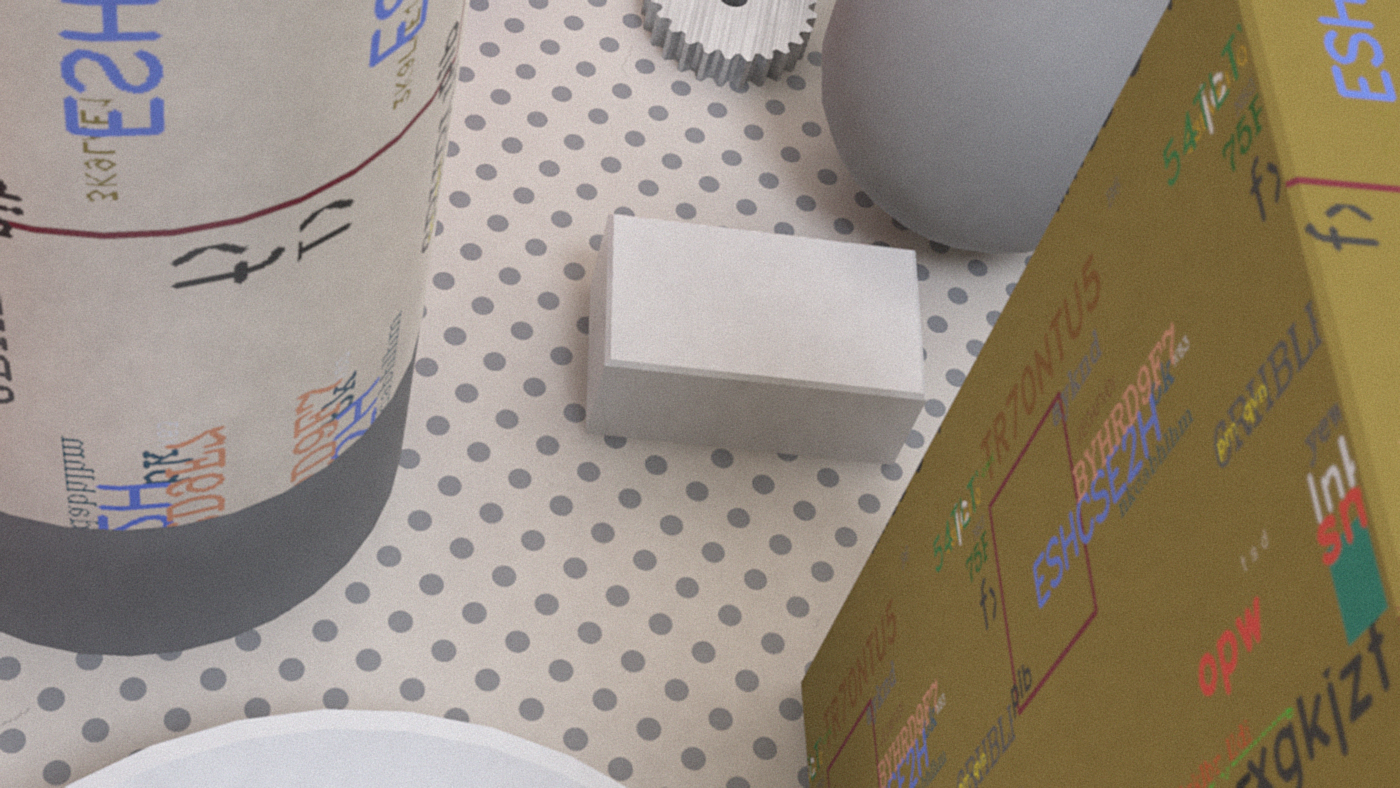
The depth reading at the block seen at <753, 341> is 352 millimeters.
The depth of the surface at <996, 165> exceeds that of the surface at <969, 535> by 94 millimeters.
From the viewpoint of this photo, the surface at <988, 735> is 252 millimeters away.
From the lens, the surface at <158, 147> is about 225 millimeters away.
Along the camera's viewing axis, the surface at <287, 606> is 332 millimeters out.
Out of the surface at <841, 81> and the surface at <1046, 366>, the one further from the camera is the surface at <841, 81>.
